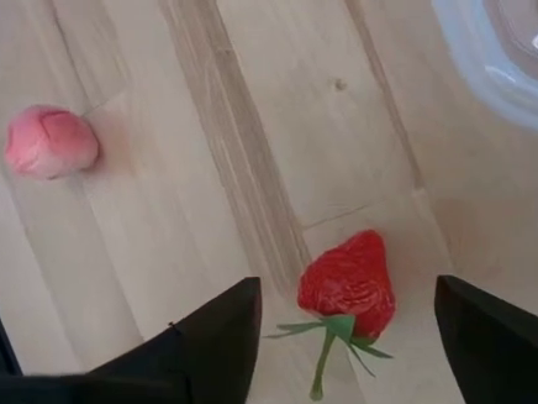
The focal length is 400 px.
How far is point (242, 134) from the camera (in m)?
0.150
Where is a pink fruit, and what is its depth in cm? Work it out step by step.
Position in the image: (49, 140)
Edges: (49, 178), (58, 107)
Size in pixels = √((58 − 49)² + (178 − 107)²) = 72 px
Actual size ≈ 2.9 cm
Distance from the camera = focal length × actual size / size in pixels = 400 × 2.9 / 72 = 16.1 cm
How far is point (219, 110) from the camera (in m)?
0.151
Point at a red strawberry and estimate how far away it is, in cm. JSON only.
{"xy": [347, 287], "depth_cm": 11.8}
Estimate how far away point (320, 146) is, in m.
0.141
